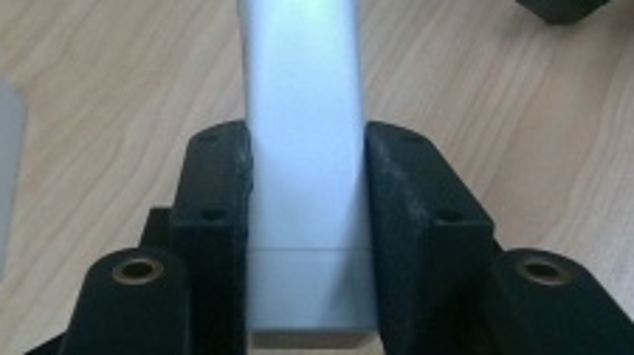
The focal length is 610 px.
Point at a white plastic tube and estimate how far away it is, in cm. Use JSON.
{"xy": [311, 302], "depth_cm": 9.1}
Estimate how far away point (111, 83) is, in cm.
23.6
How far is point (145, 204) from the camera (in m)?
0.21
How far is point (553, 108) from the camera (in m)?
0.20
